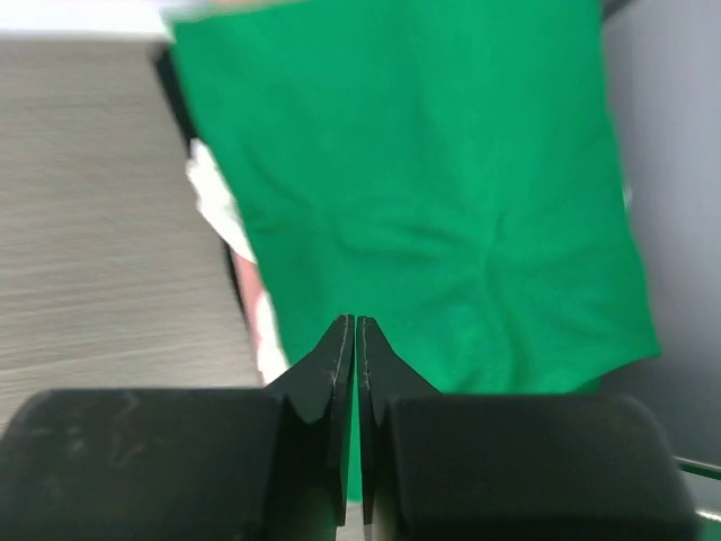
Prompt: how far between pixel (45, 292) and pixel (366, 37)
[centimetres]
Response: approximately 24.3 centimeters

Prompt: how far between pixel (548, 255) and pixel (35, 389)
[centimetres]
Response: approximately 31.4 centimeters

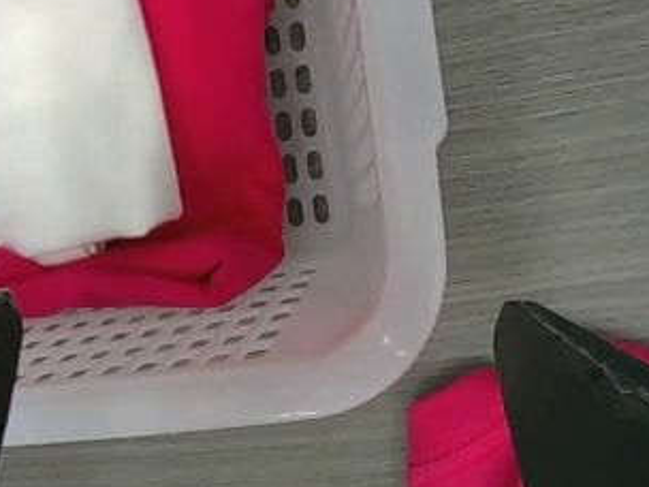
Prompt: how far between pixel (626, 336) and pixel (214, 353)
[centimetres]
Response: approximately 14.4 centimeters

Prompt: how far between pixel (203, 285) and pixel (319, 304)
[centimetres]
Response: approximately 4.4 centimeters

